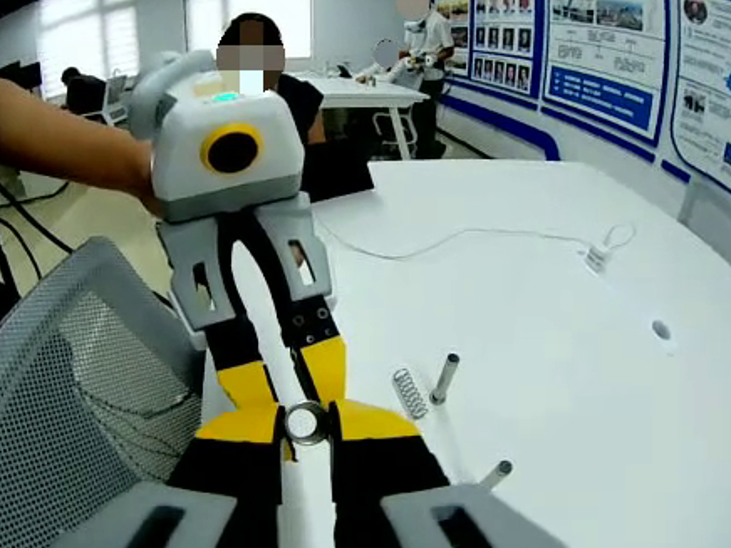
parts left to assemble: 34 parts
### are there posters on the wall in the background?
yes, there are blue-bordered posters on the wall.

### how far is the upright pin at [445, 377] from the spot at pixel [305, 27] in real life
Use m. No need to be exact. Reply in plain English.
I get 4.7 meters.

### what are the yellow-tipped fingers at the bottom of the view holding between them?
a small metal ring or cylinder

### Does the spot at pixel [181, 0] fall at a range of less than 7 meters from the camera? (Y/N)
Y

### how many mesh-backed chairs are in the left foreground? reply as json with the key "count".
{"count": 1}

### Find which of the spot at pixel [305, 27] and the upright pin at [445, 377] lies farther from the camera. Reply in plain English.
The spot at pixel [305, 27] is farther.

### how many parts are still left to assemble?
34 parts

